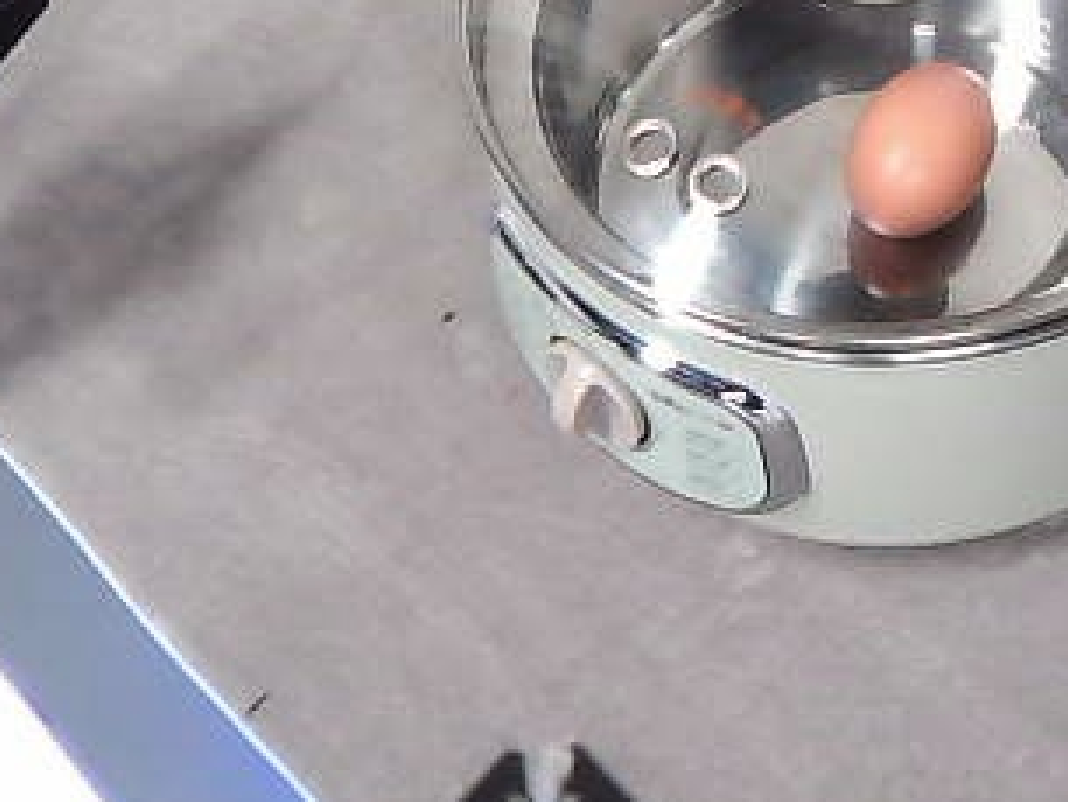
> Suppose the egg at (926, 131) leans over sideways onto the knob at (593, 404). Which side of the egg at (926, 131) should be propped, left or right, camera's view?
Left
> Which arrow key, right or left, moves a cursor on this image from the egg at (926, 131) toward the knob?
Left
> Treating the image as a 2D array with row 0 at the bottom, is the knob in a higher-numbered row than the egg at (926, 131)?
No
